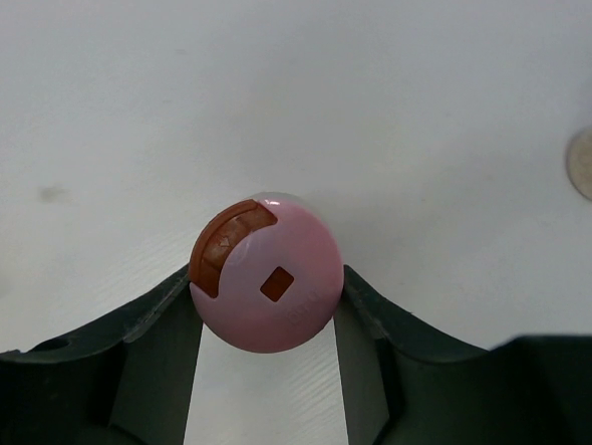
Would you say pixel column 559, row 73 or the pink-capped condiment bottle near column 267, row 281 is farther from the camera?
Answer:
pixel column 559, row 73
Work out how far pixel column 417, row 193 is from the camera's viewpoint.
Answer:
287 millimeters
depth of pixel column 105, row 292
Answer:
271 millimeters
